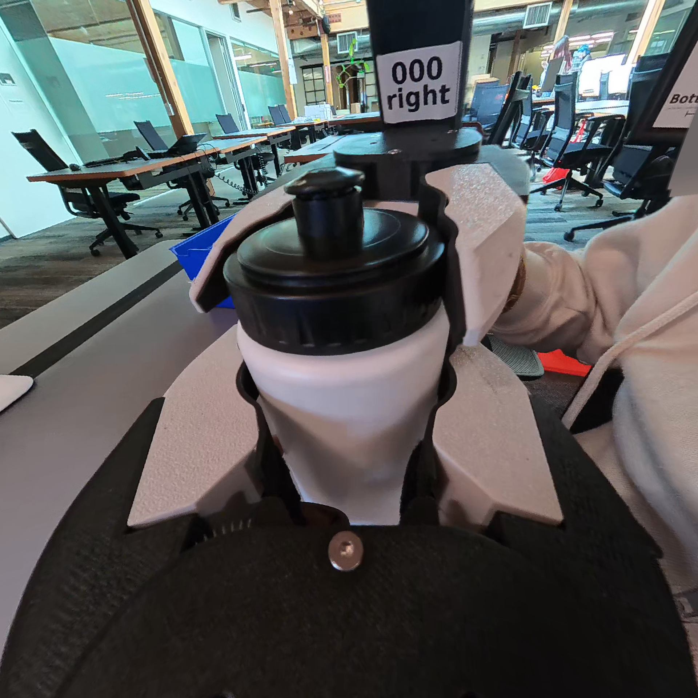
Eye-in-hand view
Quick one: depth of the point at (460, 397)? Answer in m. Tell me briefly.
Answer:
Somewhere near 0.09m.
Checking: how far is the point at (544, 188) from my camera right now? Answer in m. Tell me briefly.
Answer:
Depth: 2.98m.
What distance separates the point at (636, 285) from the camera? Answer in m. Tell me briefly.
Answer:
About 0.25m from the camera.
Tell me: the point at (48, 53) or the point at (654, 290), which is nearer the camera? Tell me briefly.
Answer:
the point at (654, 290)
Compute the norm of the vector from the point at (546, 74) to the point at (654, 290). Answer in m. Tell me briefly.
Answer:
~6.30m
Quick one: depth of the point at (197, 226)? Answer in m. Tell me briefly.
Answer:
Somewhere near 3.42m.
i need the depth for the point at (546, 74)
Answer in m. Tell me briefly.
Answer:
About 4.28m from the camera.
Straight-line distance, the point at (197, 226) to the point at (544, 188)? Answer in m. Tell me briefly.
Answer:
~3.79m
